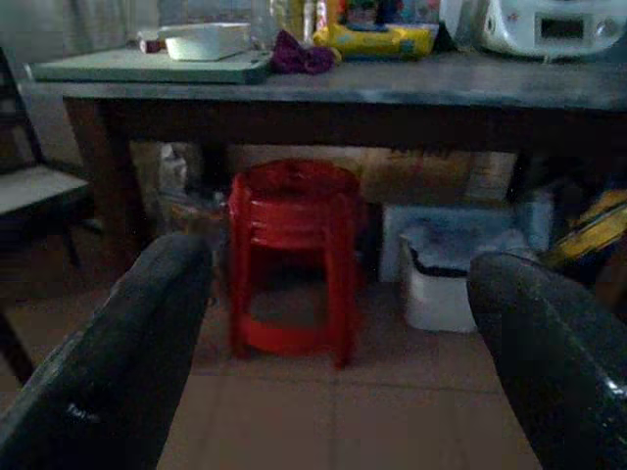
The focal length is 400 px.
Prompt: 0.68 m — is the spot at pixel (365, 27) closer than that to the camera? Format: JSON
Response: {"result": false}

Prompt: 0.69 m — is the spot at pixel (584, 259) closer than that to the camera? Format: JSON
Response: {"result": false}

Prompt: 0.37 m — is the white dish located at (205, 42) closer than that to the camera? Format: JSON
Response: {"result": false}

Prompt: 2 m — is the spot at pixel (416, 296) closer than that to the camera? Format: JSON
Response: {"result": true}

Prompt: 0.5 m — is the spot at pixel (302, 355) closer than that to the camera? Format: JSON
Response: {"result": false}

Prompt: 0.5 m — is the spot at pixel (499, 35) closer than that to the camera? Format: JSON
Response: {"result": false}

